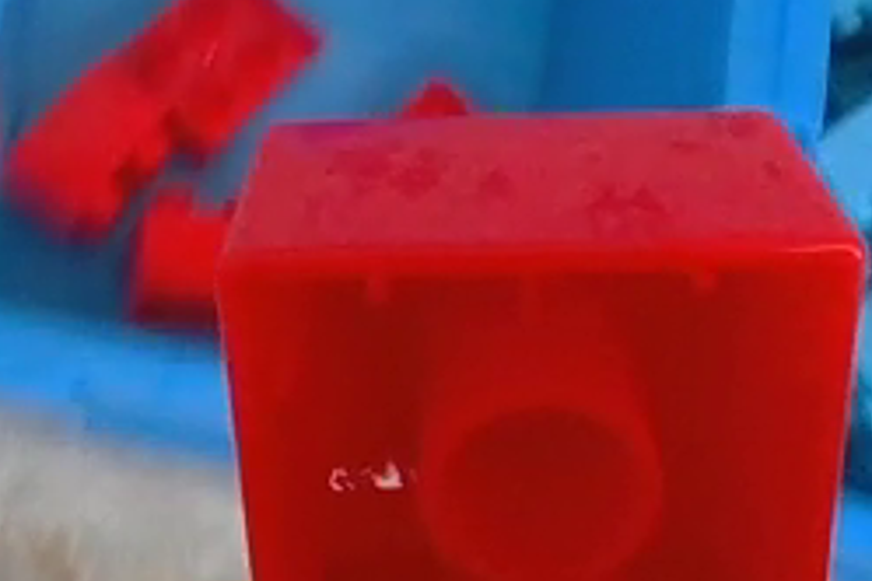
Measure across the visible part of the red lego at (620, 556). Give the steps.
Physical size ≈ 2.9 cm
Endpoints: (250, 556), (828, 556)
Size in pixels = 828 − 250 = 578 px
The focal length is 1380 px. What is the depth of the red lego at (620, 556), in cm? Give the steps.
Distance from the camera = focal length × physical size ÷ size in pixels = 1380 × 2.9 ÷ 578 = 6.9 cm
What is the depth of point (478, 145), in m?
0.076
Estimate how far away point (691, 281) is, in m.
0.066
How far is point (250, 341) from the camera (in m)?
0.065
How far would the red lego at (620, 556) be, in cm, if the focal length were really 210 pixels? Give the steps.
Distance from the camera = focal length × physical size ÷ size in pixels = 210 × 2.9 ÷ 578 = 1.1 cm
